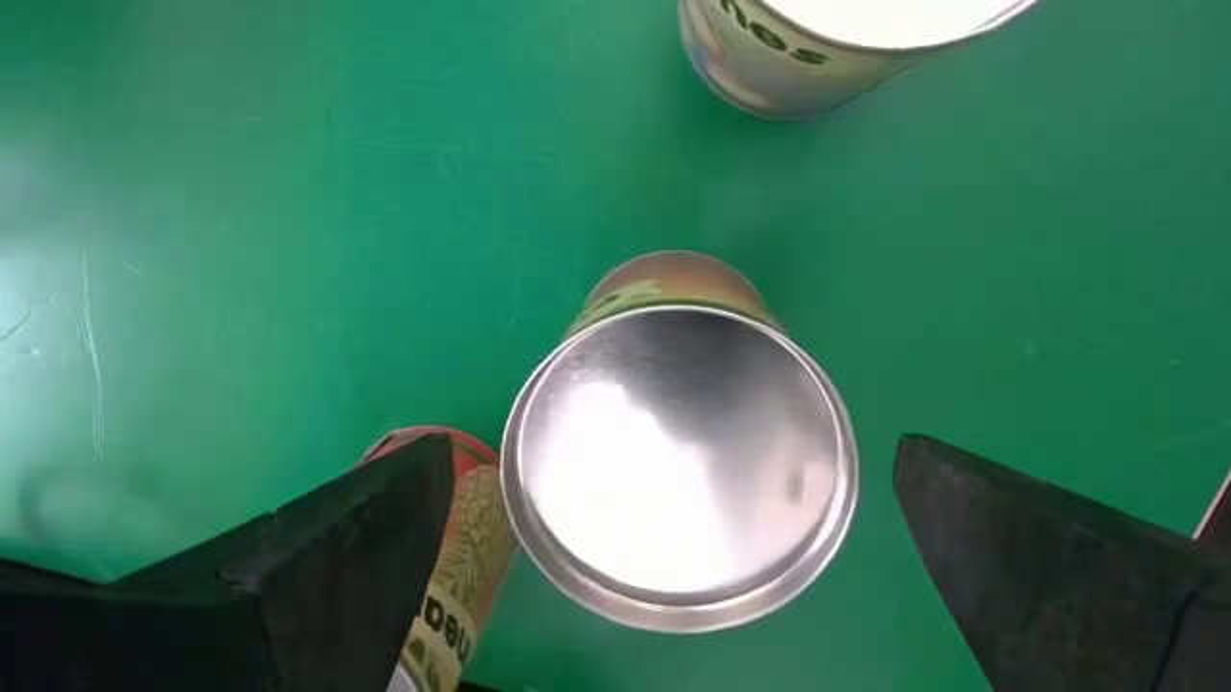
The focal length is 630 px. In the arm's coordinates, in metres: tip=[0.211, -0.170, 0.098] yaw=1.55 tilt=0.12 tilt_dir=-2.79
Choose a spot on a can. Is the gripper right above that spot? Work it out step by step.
Can: at (681, 468)
Going straight down, the gripper lands at: (677, 446)
Gap right in the picture ~ 0.001 m
Gap up in the picture ~ -0.004 m
Picture right, in the arm's axes = (cos(yaw), sin(yaw)) = (cos(1.55), sin(1.55)) = (0.021, 1.000)
Picture up, in the arm's axes = (-sin(yaw), cos(yaw)) = (-1.000, 0.021)
Move = gap right * picture right + gap up * picture up = 0.001 * (0.021, 1.000) + (-0.004) * (-1.000, 0.021) = (0.004, 0.001) m
Target = tip + move = (0.211, -0.170) + (0.004, 0.001) = (0.215, -0.169) m
Length of the move = sqrt(0.004**2 + 0.001**2) = 0.004 m
Lined up (within 0.02 m)? 0.004 < 0.02, so yes
